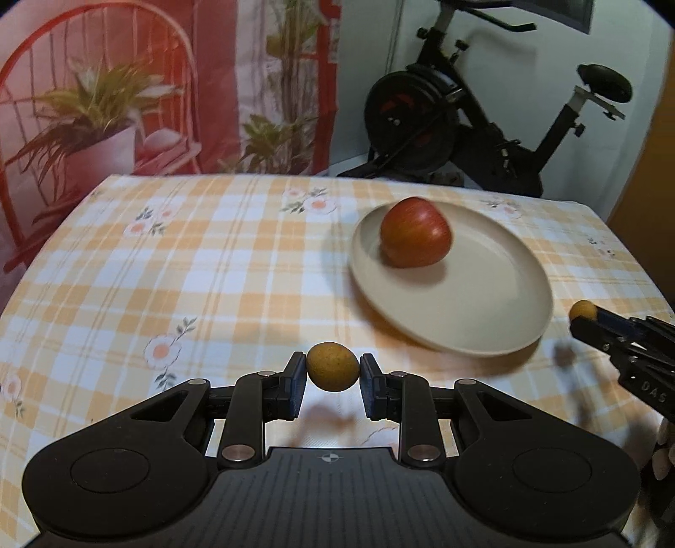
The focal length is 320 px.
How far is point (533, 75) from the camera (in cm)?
88.7
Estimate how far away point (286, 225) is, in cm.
32.5
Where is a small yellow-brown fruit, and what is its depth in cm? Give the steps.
Position in the image: (332, 367)
Endpoints: (333, 342), (333, 392)
Size in pixels = 392 - 342 = 50 px
Real size ≈ 2.4 cm
Distance = focal length * real size / size in pixels = 320 * 2.4 / 50 = 15.4 cm
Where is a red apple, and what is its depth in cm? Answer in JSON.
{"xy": [416, 233], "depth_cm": 24.8}
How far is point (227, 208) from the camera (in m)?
0.345
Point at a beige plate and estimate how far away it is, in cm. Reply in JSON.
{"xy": [498, 321], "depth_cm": 24.6}
